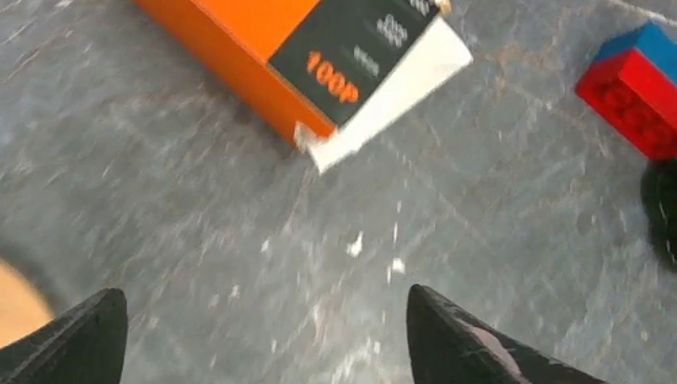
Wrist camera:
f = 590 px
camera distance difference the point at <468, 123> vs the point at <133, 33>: 0.056 m
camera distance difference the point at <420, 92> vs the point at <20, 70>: 0.062 m
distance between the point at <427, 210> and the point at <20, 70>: 0.207 m
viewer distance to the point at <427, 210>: 0.311 m
